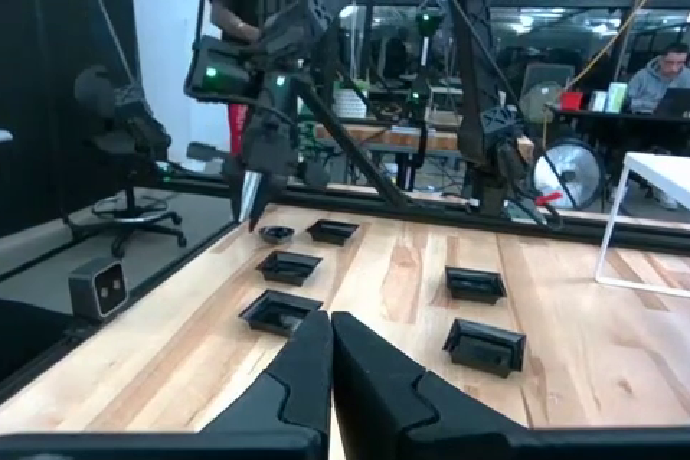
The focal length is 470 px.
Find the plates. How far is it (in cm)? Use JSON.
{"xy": [481, 343], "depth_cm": 40.7}
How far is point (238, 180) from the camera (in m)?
0.590
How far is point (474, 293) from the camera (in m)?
0.509
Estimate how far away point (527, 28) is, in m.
3.405
